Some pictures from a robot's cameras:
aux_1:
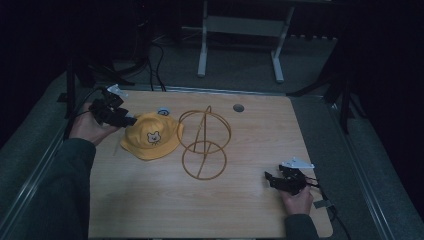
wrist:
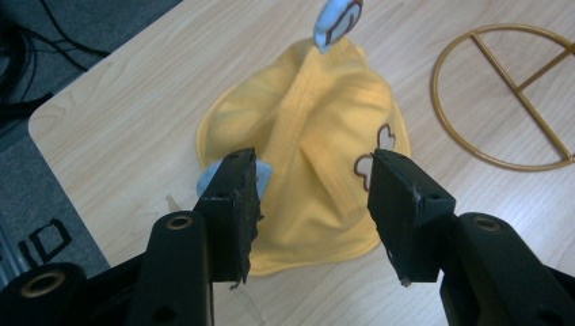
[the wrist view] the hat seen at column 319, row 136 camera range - 186 mm.
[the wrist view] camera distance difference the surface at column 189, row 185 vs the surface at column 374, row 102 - 106 mm.
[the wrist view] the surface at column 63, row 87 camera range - 1104 mm.
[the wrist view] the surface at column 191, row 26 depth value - 352 mm.
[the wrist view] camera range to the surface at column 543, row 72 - 252 mm.
